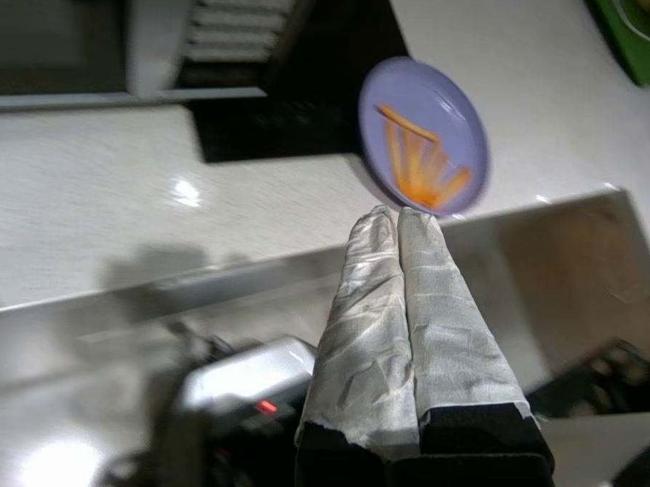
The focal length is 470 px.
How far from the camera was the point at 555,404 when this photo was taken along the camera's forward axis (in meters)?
0.596

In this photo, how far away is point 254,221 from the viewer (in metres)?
0.448

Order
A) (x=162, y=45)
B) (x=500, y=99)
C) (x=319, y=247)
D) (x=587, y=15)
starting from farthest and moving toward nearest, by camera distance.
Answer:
(x=587, y=15) → (x=500, y=99) → (x=319, y=247) → (x=162, y=45)

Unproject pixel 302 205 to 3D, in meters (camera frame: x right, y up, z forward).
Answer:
(-0.022, 0.038, 0.478)

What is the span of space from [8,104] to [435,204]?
418 mm

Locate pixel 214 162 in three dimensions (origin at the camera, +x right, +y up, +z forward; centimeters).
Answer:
(-10.1, 7.5, 44.4)

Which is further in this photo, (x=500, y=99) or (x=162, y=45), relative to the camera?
(x=500, y=99)

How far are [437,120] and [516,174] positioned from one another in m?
0.164

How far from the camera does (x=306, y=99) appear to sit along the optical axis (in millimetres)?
512

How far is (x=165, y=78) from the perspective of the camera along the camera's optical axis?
0.391 m

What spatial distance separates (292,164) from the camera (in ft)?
1.593

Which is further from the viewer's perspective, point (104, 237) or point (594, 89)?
point (594, 89)

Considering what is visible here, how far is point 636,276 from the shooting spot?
2.548ft

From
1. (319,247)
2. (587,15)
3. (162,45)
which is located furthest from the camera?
(587,15)

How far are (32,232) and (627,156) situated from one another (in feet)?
2.976

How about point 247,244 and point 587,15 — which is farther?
point 587,15

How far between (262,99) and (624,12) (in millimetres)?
890

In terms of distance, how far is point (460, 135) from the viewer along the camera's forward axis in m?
0.600

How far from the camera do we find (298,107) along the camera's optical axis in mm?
504

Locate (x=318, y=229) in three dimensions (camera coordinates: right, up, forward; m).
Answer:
(-0.005, 0.014, 0.479)

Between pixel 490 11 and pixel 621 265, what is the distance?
48.3 centimetres

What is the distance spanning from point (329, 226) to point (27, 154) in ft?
0.869

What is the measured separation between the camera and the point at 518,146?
0.690 meters
